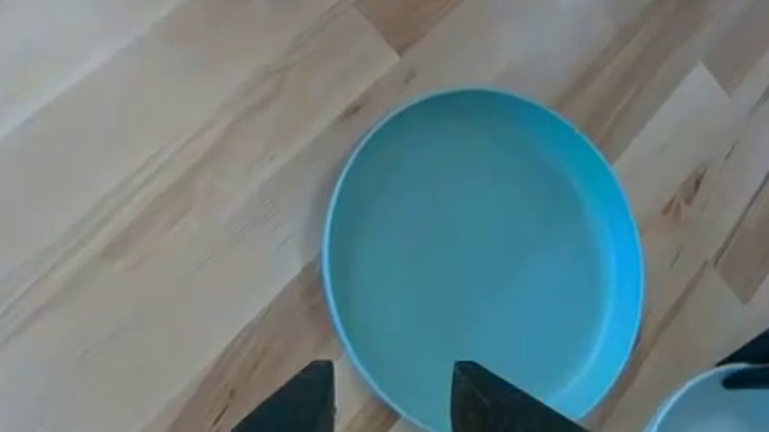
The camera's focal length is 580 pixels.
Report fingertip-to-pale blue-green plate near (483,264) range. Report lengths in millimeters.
221
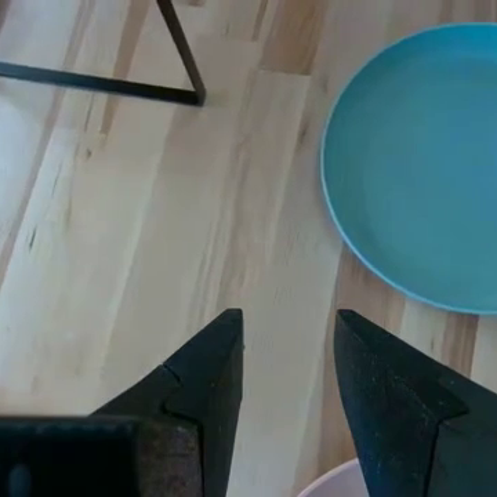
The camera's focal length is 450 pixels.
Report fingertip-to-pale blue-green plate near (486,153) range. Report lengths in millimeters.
242
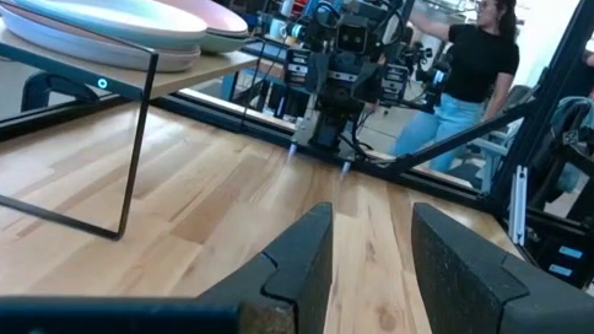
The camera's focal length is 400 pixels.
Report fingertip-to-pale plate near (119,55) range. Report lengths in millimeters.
341
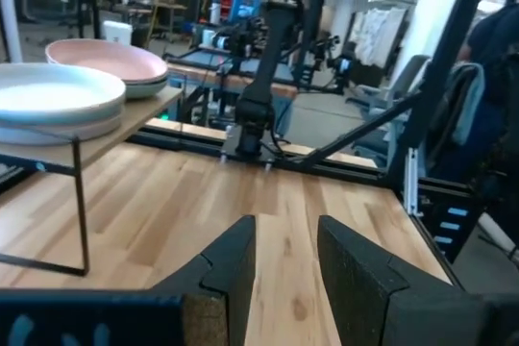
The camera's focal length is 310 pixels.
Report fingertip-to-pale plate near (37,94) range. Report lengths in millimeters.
447
